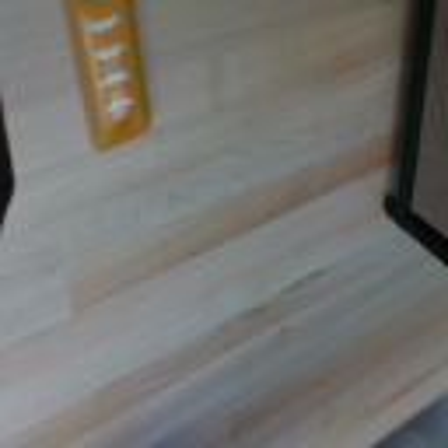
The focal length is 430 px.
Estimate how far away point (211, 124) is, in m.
0.420
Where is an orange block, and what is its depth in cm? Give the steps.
Pixel: (110, 71)
Edge pixels: (82, 76), (140, 65)
Apparent size = √((140 - 82)² + (76 - 65)²) = 59 px
Actual size ≈ 4.6 cm
Distance from the camera = focal length × actual size / apparent size = 430 × 4.6 / 59 = 33.5 cm
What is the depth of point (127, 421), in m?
0.484
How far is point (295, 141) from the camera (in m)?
0.469
